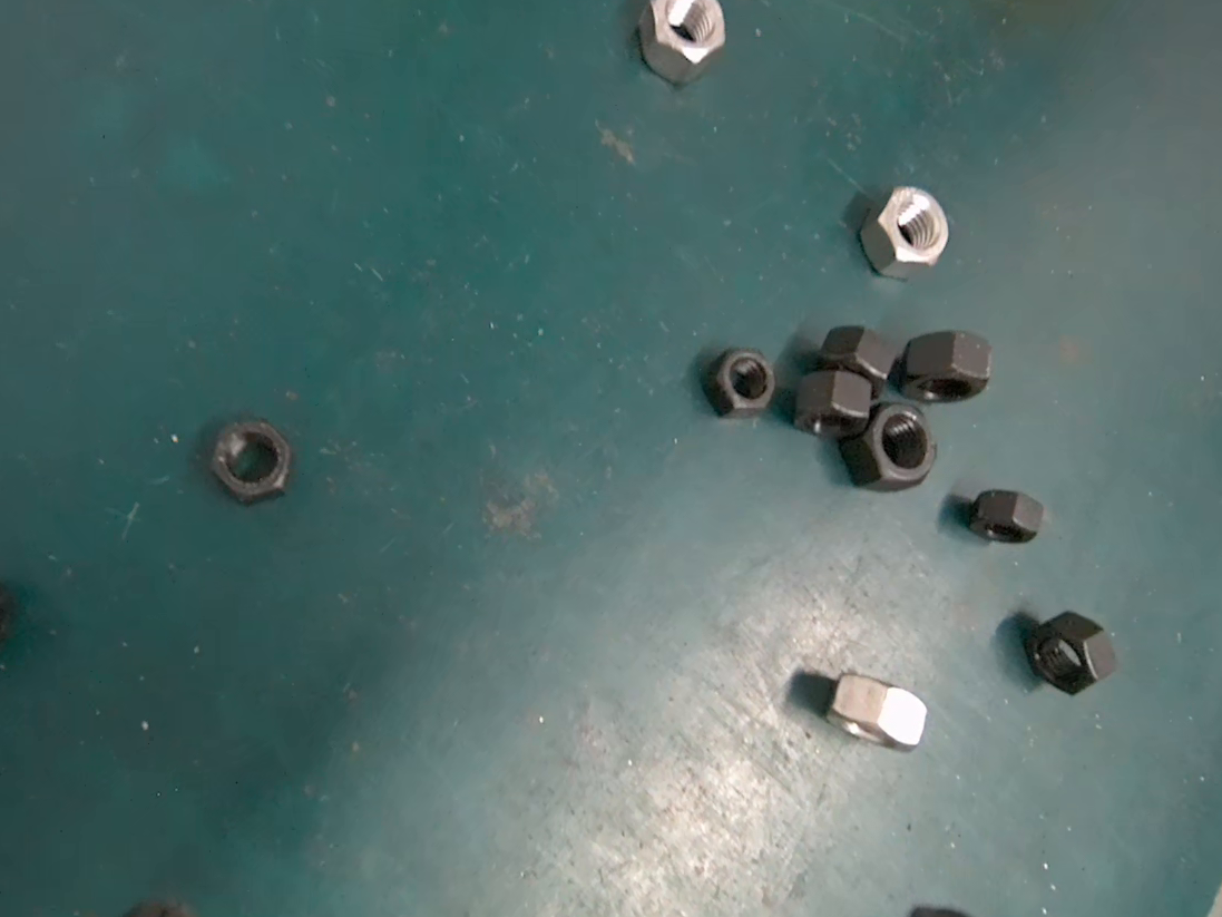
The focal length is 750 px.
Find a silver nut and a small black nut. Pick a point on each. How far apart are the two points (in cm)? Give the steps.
Silver nut: at (682, 22), depth ~ 23.6 cm
Small black nut: at (889, 454), depth ~ 23.4 cm
Offset across the image ~ 14.3 cm
Depth offset = 23.6 - 23.4 = 0.2 cm
Distance = sqrt(offset across the image**2 + depth offset**2) = sqrt(14.3**2 + 0.2**2) = 14.3 cm
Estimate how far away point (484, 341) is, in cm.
20.8
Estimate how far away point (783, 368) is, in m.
0.23
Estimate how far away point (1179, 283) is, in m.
0.28
